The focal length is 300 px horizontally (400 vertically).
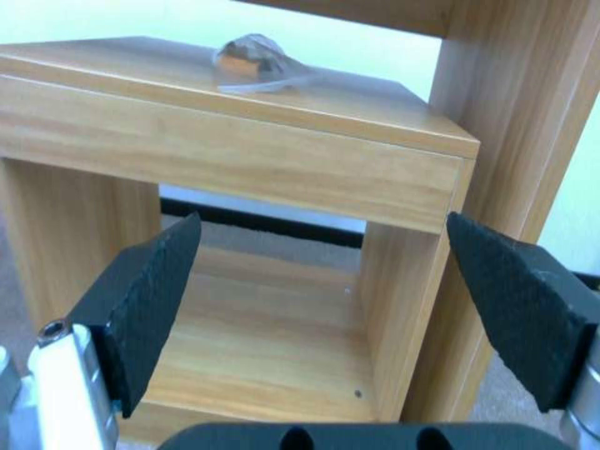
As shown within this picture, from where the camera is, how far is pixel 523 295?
88 millimetres

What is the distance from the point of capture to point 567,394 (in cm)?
7.8

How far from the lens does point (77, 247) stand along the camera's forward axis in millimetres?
536

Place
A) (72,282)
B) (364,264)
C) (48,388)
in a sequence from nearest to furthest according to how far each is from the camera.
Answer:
1. (48,388)
2. (72,282)
3. (364,264)

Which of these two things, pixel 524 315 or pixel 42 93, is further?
pixel 42 93

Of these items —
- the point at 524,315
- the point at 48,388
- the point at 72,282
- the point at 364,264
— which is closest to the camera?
the point at 48,388

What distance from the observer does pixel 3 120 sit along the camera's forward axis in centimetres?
32.5

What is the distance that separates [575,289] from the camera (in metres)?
0.08

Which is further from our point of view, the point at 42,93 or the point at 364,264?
the point at 364,264

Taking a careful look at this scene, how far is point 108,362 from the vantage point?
72mm

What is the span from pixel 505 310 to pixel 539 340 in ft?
0.04

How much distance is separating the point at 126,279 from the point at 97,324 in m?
0.01

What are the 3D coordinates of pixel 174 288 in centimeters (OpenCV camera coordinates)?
(-4.3, 1.6, 10.1)

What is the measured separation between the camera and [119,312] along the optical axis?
0.07 metres

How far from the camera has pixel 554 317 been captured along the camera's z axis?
0.08 meters

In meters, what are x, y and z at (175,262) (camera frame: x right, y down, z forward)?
(-0.042, 0.009, 0.101)

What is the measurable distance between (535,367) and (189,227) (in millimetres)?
115

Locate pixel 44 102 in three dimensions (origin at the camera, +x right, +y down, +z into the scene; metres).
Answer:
(-0.271, -0.096, 0.316)

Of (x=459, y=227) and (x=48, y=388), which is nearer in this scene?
(x=48, y=388)

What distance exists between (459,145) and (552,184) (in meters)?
0.11

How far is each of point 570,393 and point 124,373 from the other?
113 mm

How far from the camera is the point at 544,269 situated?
86 millimetres

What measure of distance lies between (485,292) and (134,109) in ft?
1.14
